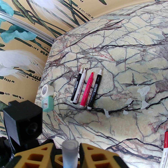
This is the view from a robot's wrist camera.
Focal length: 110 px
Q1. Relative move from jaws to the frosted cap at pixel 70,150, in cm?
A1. Left by 0.0 centimeters, down by 0.4 centimeters and back by 0.9 centimeters.

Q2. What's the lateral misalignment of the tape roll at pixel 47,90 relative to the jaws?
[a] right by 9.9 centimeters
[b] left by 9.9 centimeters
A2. b

